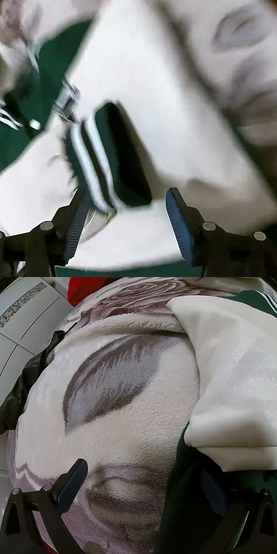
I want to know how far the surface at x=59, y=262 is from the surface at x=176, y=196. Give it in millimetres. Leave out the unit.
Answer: 75
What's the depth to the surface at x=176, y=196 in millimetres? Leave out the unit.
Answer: 103
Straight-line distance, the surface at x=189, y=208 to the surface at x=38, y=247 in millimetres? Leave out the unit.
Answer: 78
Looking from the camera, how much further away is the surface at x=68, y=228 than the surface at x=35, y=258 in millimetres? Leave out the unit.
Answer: 23
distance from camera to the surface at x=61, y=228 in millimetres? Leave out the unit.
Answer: 71
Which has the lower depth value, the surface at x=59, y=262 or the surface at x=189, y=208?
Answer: surface at x=59, y=262
